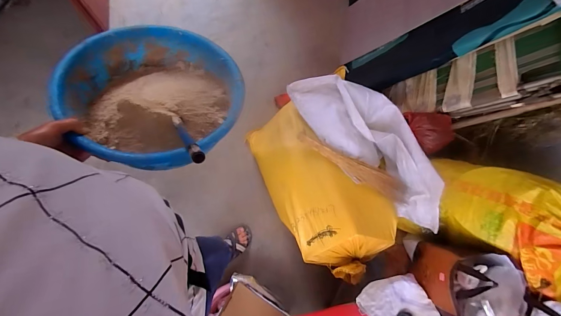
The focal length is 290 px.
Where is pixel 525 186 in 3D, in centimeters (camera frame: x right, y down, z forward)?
(75.1, 8.6, 89.7)

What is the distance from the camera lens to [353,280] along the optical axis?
3.701ft

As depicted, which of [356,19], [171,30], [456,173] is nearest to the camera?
[171,30]

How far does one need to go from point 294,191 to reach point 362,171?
0.276m

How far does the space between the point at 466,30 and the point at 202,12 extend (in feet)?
4.501

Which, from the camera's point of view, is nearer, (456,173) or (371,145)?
(456,173)

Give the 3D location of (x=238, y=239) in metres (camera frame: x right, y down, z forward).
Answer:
(-0.194, 0.373, 1.345)

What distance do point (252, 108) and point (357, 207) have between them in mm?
761

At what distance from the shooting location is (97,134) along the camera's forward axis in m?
0.609

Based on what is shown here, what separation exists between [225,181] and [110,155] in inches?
37.52

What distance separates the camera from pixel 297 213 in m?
1.184

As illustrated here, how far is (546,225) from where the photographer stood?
0.851 meters

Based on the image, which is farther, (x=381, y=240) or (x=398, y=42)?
(x=398, y=42)

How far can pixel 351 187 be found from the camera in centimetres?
114.1

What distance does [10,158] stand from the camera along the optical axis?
10.36 inches

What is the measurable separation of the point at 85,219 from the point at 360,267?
41.73 inches

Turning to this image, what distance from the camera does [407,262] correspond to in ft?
3.997

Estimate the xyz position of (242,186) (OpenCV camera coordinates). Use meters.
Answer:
(-0.186, 0.136, 1.426)

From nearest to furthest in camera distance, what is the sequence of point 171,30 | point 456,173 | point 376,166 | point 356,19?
point 171,30 → point 456,173 → point 376,166 → point 356,19

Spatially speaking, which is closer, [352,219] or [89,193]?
[89,193]

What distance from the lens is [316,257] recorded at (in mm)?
1159

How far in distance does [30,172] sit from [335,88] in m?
1.077

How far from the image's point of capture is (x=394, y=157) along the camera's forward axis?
1.174 m
